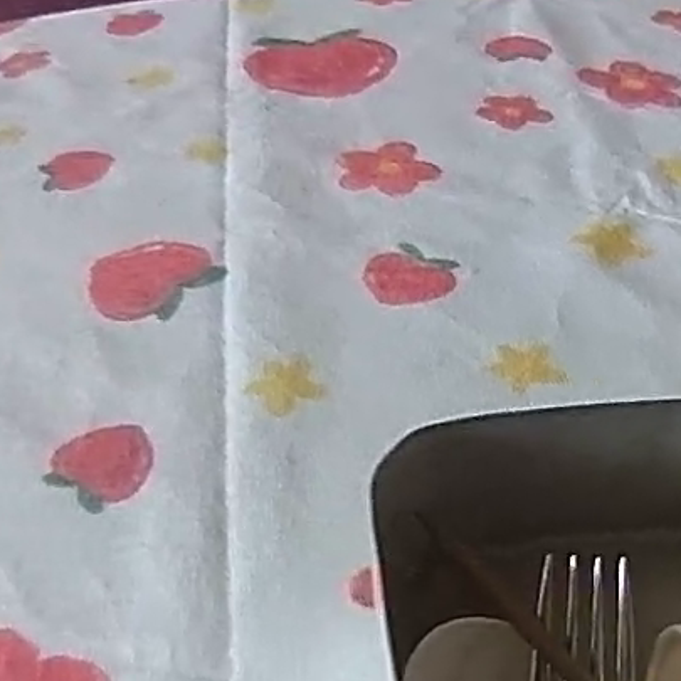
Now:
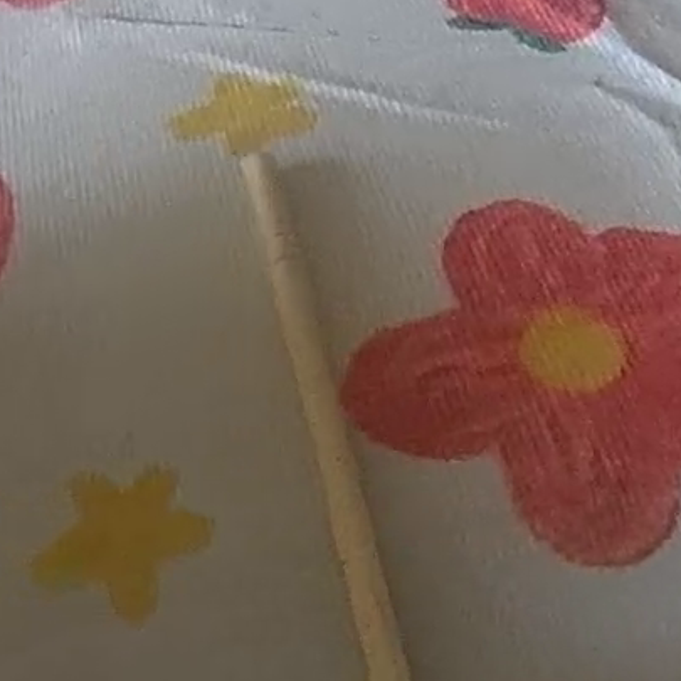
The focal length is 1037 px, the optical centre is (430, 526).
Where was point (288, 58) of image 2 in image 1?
out of view
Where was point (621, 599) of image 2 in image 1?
out of view
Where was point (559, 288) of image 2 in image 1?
out of view
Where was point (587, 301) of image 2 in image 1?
out of view
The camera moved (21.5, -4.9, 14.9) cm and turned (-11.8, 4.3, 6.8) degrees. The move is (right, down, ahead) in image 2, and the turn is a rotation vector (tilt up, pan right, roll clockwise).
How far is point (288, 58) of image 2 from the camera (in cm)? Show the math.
Match in image 1: out of view, so can't triangulate
Estimated depth ≈ 19.9 cm
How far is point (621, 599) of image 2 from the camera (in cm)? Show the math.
Match in image 1: out of view, so can't triangulate
Estimated depth ≈ 14.5 cm
